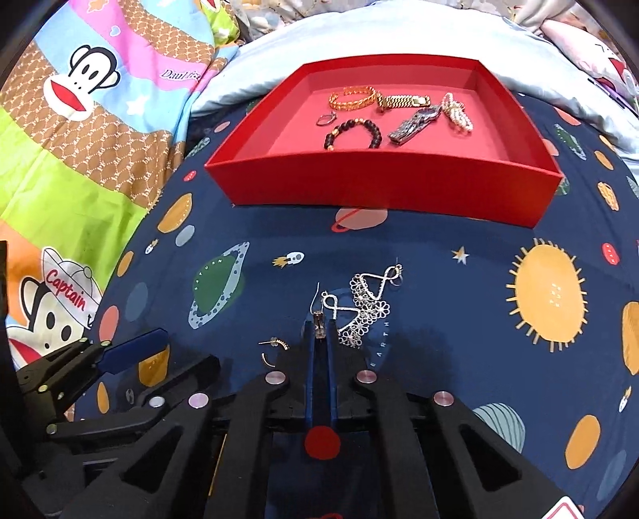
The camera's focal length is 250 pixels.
Guess how far the spot at [334, 222] is from the lens. About 16.5 centimeters.
What is the depth value of the spot at [205, 96]? About 34.6 centimeters.
Relative to the camera, is the spot at [460, 84] nearer than the spot at [258, 391]? Write 1 for yes and 0 for no. 0
Distance, the spot at [200, 337] to the spot at [334, 222]? About 12.4 centimeters.
